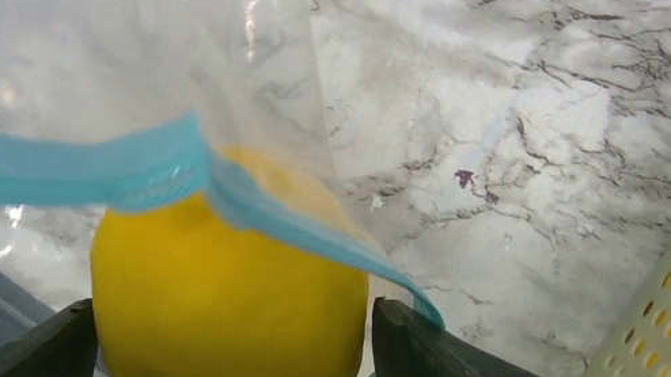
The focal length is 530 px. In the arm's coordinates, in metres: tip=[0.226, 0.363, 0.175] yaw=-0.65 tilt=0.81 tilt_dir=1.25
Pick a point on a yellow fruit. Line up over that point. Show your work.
Yellow fruit: at (232, 328)
Going straight down, the gripper lands at: (238, 313)
Error right in the image ~ 0.008 m
Error up in the image ~ 0.003 m
Image right, in the arm's axes = (cos(yaw), sin(yaw)) = (cos(-0.65), sin(-0.65)) = (0.796, -0.605)
Image up, in the arm's axes = (-sin(yaw), cos(yaw)) = (0.605, 0.796)
Move = error right * image right + error up * image up = 0.008 * (0.796, -0.605) + 0.003 * (0.605, 0.796) = (0.008, -0.002) m
New position = tip + move = (0.226, 0.363) + (0.008, -0.002) = (0.234, 0.361) m
Distance to move = sqrt(0.008**2 + (-0.002)**2) = 0.008 m
Lined up already (within 0.02 m)? 0.008 < 0.02, so yes
